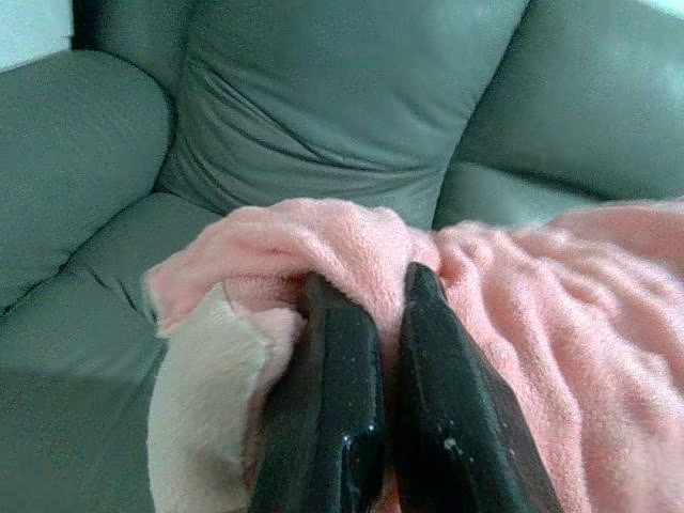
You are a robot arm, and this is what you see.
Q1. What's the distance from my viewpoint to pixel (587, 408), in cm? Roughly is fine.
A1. Roughly 9 cm.

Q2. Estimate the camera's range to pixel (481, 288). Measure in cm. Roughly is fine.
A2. Roughly 12 cm.

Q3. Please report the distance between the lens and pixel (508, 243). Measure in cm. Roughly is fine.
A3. Roughly 14 cm.

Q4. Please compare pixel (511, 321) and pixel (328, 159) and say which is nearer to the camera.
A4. Pixel (511, 321).

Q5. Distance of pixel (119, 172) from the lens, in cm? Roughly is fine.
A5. Roughly 67 cm.

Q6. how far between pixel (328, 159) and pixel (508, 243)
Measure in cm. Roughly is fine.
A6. Roughly 67 cm.

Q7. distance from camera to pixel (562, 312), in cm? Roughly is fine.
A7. Roughly 11 cm.

